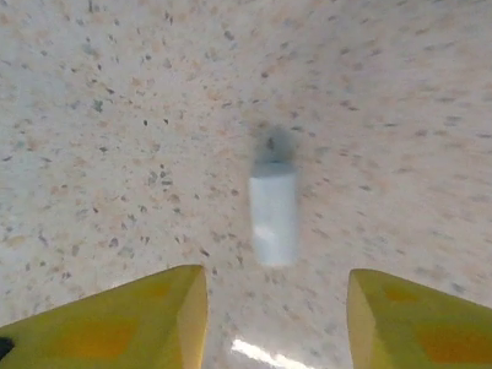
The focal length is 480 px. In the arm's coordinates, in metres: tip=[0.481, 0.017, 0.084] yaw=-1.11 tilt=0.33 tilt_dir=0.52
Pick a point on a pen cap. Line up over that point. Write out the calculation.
Pen cap: pixel (272, 211)
Going straight down, the gripper lands at: (281, 191)
Offset right in the picture ≈ -0.003 m
Offset up in the picture ≈ -0.008 m
Picture right, in the arm's axes = (cos(yaw), sin(yaw)) = (cos(-1.11), sin(-1.11)) = (0.445, -0.896)
Picture up, in the arm's axes = (-sin(yaw), cos(yaw)) = (0.896, 0.445)
Move = offset right × picture right + offset up × picture up = -0.003 × (0.445, -0.896) + (-0.008) × (0.896, 0.445) = (-0.009, -0.001) m
New position = tip + move = (0.481, 0.017) + (-0.009, -0.001) = (0.472, 0.016) m
Distance to move = √((-0.009)² + (-0.001)²) = 0.009 m
Lined up before the move (within 0.02 m)? 0.009 < 0.02, so yes
